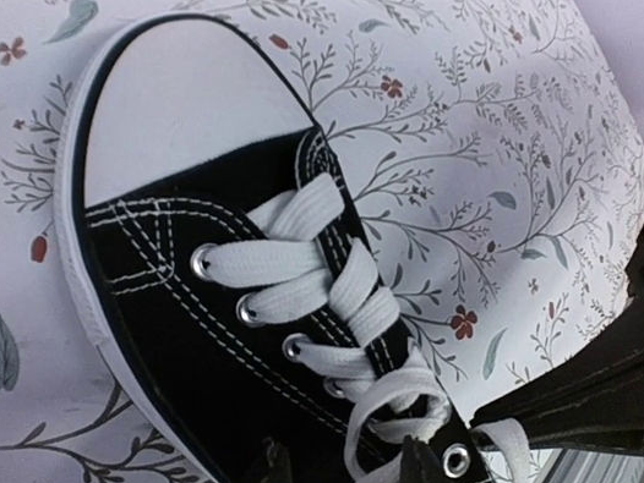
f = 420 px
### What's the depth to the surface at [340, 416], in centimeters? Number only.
11.4

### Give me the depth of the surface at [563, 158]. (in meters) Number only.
0.284

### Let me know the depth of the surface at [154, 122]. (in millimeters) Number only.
98

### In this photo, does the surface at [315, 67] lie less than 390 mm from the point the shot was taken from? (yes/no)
Yes

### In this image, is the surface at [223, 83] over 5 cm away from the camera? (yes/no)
Yes

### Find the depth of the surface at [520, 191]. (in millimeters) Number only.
240

